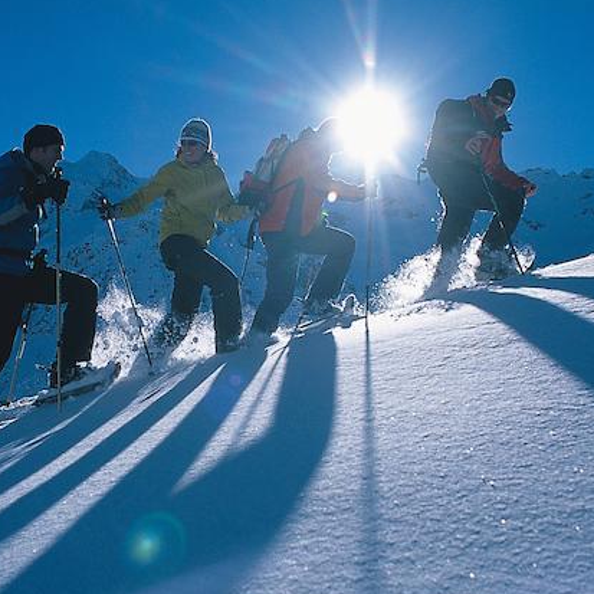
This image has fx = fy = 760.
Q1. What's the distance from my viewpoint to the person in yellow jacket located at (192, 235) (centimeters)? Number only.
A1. 469.6

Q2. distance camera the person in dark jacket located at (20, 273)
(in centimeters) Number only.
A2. 418.8

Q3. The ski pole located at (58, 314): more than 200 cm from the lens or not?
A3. yes

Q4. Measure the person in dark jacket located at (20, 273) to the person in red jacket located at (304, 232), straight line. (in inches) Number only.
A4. 72.2

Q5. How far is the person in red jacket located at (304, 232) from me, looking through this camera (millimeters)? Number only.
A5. 4984

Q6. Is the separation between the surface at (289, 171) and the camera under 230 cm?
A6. no

